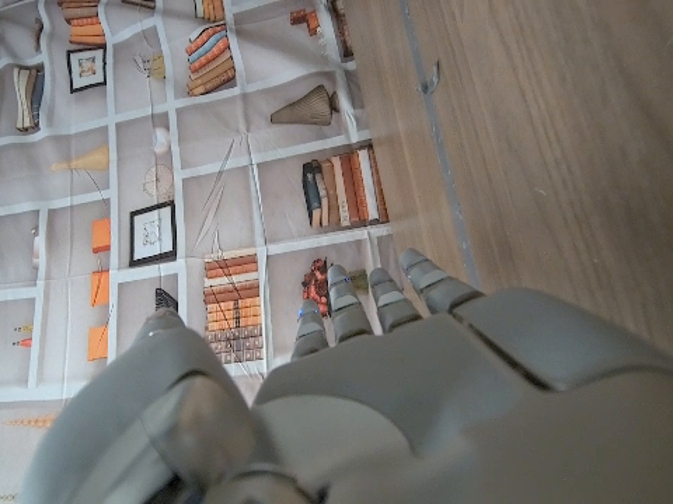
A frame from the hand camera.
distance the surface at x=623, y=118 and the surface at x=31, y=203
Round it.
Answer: ~89 centimetres.
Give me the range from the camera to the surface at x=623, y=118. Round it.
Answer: ~13 centimetres.
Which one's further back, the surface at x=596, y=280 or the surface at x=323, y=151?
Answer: The surface at x=323, y=151.
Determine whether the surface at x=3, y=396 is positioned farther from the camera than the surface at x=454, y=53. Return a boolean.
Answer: True
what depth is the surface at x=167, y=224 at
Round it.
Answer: ~57 centimetres.
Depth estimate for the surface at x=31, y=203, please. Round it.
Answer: ~59 centimetres.
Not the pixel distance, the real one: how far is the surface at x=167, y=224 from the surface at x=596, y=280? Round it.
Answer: ~61 centimetres.
